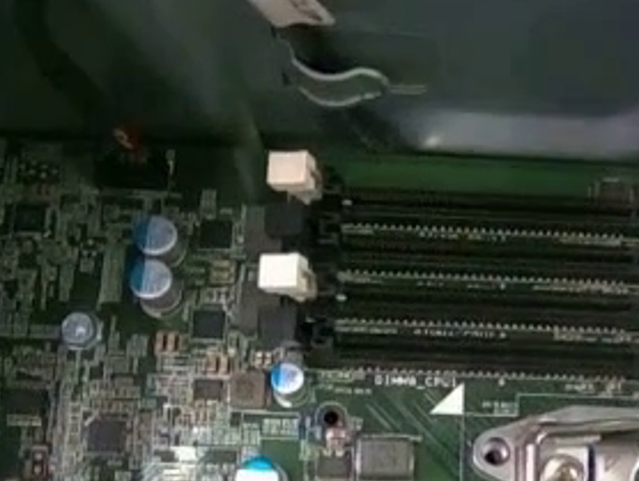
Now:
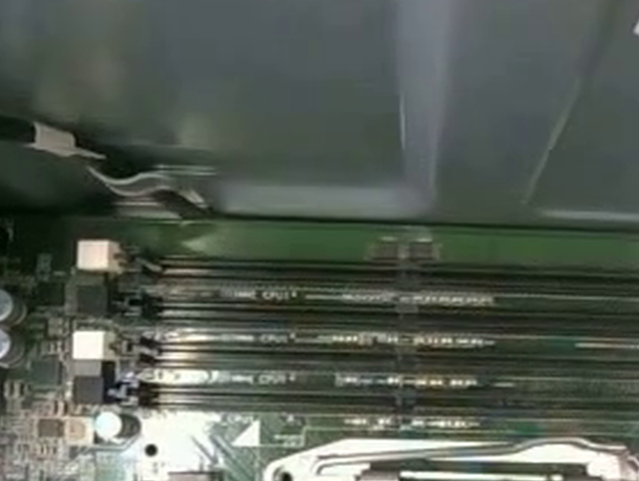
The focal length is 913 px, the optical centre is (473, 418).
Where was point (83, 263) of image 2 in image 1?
[275, 178]
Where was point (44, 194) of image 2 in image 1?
[219, 112]
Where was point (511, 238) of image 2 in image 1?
out of view
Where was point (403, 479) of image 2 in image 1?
out of view
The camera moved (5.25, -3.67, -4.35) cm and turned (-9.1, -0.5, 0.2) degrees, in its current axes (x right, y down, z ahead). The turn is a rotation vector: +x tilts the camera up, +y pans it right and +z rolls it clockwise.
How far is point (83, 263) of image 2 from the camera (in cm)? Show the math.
Match in image 1: (275, 178)
Lens distortion: small
Without the rotation = (275, 178) rotated by (9.1, 0.5, -0.2) degrees = (271, 16)
Disparity in y = 16 - 263 = -247 px
Pixels from centre = 16 - 418 = -402 px
Depth = (focal length · move down - pixels from centre · move ahead) / disparity = (913 · (-3.67) - (-402) · (-4.35)) / (-247) = (-3350.71 - 1748.7) / (-247) = -5099.41 / (-247) = 20.6 cm
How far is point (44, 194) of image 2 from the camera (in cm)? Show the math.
Match in image 1: (219, 112)
Lens distortion: small
Without the rotation = (219, 112) rotated by (9.1, 0.5, -0.2) degrees = (209, -58)
Disparity in y = -58 - 194 = -252 px
Pixels from centre = -58 - 418 = -476 px
Depth = (focal length · move down - pixels from centre · move ahead) / disparity = (913 · (-3.67) - (-476) · (-4.35)) / (-252) = (-3350.71 - 2070.6) / (-252) = -5421.31 / (-252) = 21.5 cm
